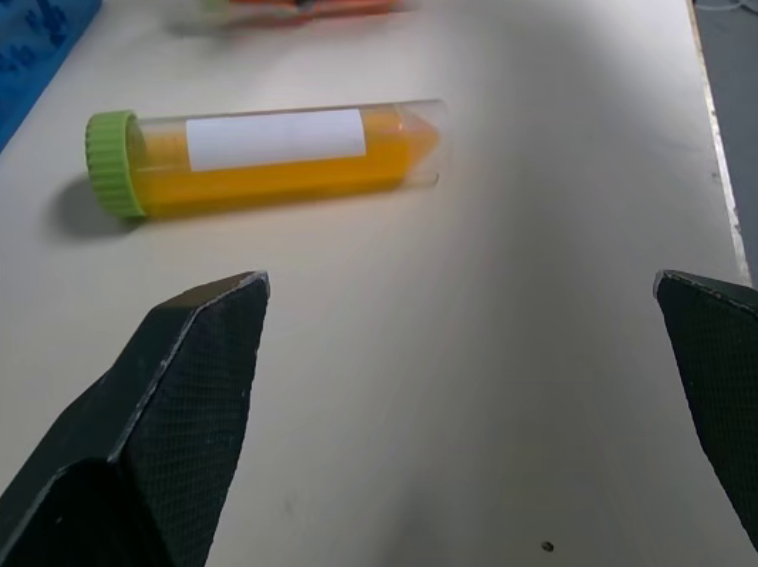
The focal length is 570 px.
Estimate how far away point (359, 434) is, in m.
0.149
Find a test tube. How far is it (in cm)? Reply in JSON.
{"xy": [198, 162], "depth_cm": 18.1}
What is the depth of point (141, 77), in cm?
25.1
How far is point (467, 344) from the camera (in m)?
0.169
